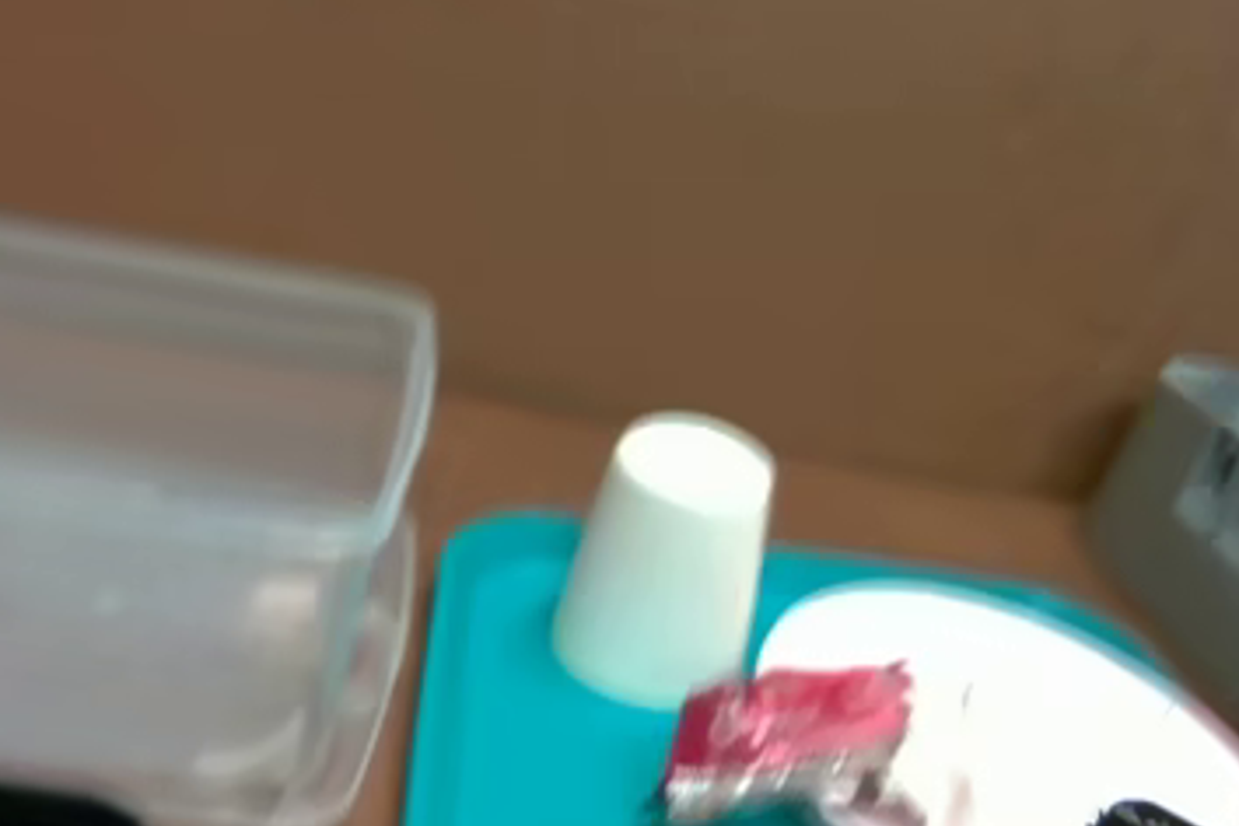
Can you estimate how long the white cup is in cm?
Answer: Best guess, 10.5 centimeters.
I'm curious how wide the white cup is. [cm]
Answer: Probably around 6.2 centimeters.
